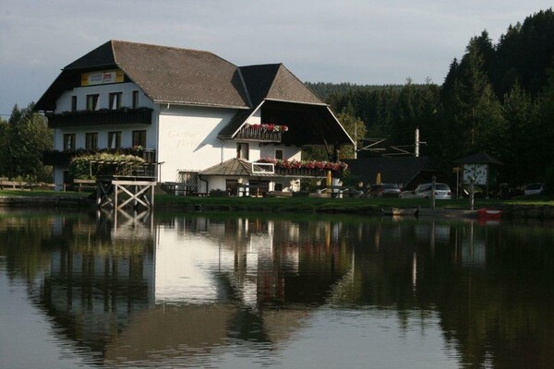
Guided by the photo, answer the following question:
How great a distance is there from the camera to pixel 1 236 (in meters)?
30.6

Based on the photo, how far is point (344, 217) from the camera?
173ft

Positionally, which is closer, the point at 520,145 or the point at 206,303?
the point at 206,303

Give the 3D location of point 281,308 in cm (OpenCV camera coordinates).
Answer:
(6, 192, 1656)

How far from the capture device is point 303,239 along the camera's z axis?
33031mm

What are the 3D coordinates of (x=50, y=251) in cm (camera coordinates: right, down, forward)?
(-542, 160, 2558)

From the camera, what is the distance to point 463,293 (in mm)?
19000

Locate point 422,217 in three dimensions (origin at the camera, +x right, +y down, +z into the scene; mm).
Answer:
(7329, 1652, 53938)

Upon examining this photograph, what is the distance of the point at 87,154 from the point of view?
76.9 metres

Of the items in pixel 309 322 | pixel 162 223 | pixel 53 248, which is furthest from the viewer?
pixel 162 223

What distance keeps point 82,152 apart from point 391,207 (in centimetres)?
3078

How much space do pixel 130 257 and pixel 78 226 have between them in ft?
45.4

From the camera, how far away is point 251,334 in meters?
14.2

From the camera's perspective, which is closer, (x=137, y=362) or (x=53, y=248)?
(x=137, y=362)

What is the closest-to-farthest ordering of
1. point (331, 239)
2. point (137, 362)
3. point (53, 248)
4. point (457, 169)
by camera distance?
point (137, 362) < point (53, 248) < point (331, 239) < point (457, 169)

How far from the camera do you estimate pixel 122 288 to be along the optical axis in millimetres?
18453

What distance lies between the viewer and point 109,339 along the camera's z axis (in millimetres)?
13484

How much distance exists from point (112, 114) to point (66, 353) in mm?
66705

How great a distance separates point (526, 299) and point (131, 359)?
857cm

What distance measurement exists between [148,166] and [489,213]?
75.3ft

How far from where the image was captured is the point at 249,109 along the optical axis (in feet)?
261

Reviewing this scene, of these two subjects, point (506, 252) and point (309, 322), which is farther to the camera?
point (506, 252)

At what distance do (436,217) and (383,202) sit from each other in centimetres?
695
